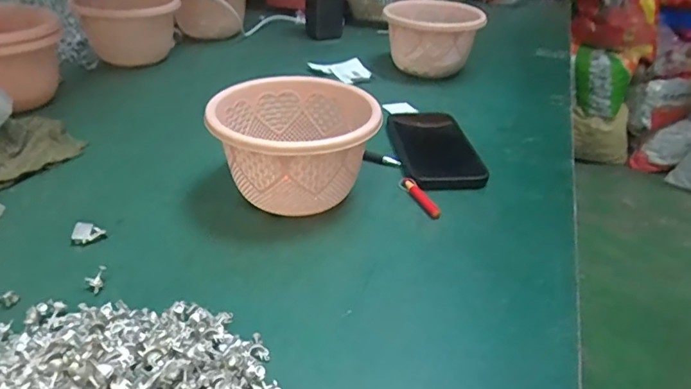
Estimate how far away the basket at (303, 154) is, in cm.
46.4
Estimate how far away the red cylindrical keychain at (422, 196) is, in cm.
48.3
